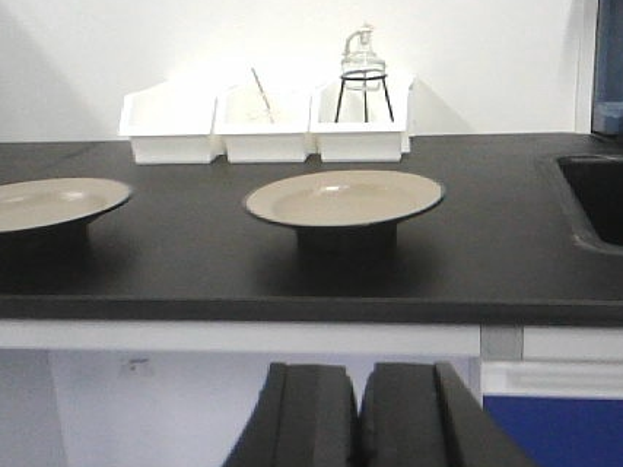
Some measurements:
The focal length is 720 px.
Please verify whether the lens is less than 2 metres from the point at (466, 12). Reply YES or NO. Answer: YES.
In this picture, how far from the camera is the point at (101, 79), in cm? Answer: It's about 143.8 centimetres away.
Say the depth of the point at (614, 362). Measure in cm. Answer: About 63.8 centimetres.
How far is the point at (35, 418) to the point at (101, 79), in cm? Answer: 64.8 centimetres or so.
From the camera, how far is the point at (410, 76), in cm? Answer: 129.9 centimetres.
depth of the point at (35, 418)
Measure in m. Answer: 1.159 metres, roughly.
